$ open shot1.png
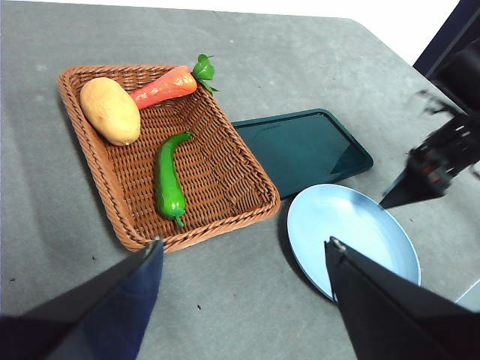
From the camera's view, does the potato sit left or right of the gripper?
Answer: left
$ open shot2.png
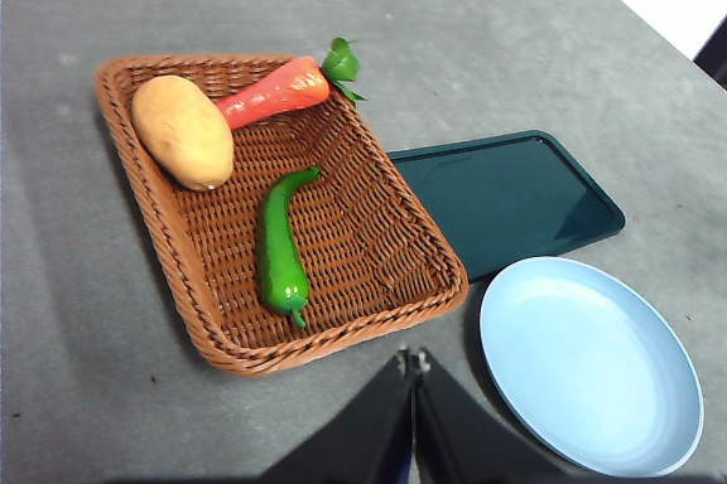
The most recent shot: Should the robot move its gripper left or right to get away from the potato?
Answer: right
